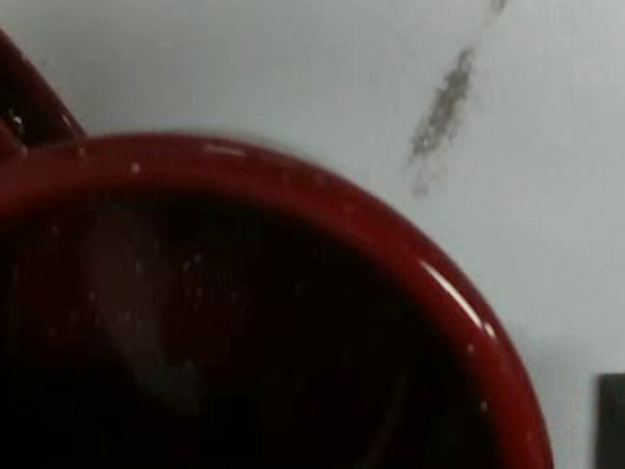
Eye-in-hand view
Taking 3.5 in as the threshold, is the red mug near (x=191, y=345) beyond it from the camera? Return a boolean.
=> True
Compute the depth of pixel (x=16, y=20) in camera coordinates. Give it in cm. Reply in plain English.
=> In this image, the depth of pixel (x=16, y=20) is roughly 20.7 cm.
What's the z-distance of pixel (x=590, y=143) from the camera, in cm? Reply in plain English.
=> Relative to the camera, pixel (x=590, y=143) sits at a depth of 21.3 cm.
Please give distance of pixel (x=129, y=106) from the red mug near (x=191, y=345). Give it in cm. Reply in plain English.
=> The distance of pixel (x=129, y=106) from the red mug near (x=191, y=345) is about 4.4 cm.
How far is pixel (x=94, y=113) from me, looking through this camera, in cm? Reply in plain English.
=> Measured from the camera, pixel (x=94, y=113) is 21.0 cm away.
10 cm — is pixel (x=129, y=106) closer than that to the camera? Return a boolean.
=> False
